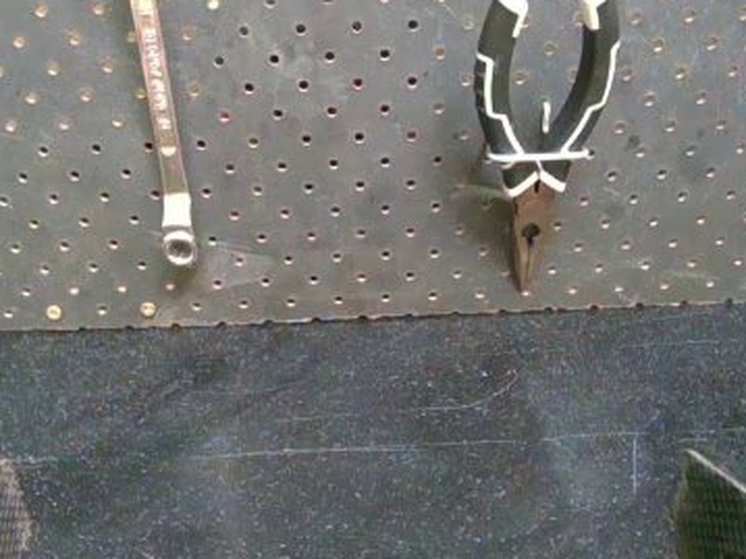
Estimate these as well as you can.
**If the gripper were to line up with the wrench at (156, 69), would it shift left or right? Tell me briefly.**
Going by the photo, left.

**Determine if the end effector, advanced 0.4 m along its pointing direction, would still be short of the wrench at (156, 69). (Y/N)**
N.

